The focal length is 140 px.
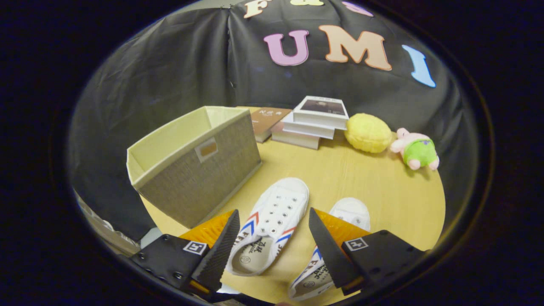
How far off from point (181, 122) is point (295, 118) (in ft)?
1.111

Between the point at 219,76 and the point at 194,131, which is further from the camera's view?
the point at 219,76

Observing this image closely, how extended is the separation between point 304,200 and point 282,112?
1.632ft

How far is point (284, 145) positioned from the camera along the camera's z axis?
447 mm

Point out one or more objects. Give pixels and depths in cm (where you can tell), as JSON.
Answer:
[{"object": "yellow plush ball", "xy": [367, 132], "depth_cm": 33.9}, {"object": "wooden desk", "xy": [361, 178], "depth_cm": 31.1}, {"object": "black cloth wall", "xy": [170, 68]}, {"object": "brown book", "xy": [267, 121], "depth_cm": 53.7}]

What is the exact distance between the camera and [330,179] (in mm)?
324

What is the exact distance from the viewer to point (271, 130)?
464 mm

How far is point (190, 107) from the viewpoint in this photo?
0.773 metres

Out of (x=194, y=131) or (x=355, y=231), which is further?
(x=194, y=131)

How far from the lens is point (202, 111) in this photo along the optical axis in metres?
0.349

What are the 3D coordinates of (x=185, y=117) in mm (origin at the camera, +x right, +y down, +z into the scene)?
(-251, -134, 319)

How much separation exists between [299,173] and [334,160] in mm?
116

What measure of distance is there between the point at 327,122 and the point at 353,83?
46.6cm

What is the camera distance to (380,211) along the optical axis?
0.225 m

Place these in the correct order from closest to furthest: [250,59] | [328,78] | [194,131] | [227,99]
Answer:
[194,131], [328,78], [250,59], [227,99]

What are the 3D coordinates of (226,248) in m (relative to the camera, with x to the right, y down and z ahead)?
(-0.039, 0.082, 0.083)

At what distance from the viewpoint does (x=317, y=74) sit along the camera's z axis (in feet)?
2.077

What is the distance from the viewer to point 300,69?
0.663m
